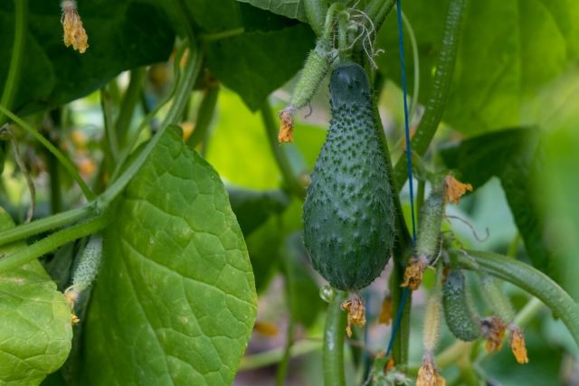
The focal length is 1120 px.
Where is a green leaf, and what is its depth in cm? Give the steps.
Position in the image: (514, 179)
Edge pixels: (483, 136), (559, 280)
Size in pixels = √((559 - 483)² + (280 - 136)²) = 163 px
Real size ≈ 9.2 cm
Depth = focal length × real size / size in pixels = 1120 × 9.2 / 163 = 63.2 cm
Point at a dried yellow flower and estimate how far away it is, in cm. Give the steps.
Position in the image: (354, 313)
Edge pixels: (351, 336), (355, 296)
Size in pixels = √((355 - 351)² + (336 - 296)²) = 40 px
Real size ≈ 1.7 cm
Depth = focal length × real size / size in pixels = 1120 × 1.7 / 40 = 47.6 cm
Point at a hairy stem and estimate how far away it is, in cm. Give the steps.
Position in the image: (167, 120)
Edge pixels: (106, 205), (202, 55)
Size in pixels = √((202 - 106)² + (205 - 55)²) = 178 px
Real size ≈ 8.8 cm
Depth = focal length × real size / size in pixels = 1120 × 8.8 / 178 = 55.4 cm
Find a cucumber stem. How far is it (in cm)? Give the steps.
Position in the image: (280, 152)
Edge pixels: (261, 105), (301, 199)
Size in pixels = √((301 - 261)² + (199 - 105)²) = 102 px
Real size ≈ 6.4 cm
Depth = focal length × real size / size in pixels = 1120 × 6.4 / 102 = 70.3 cm
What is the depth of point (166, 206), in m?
0.507
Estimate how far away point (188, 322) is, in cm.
49.0
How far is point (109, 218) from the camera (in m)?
0.528
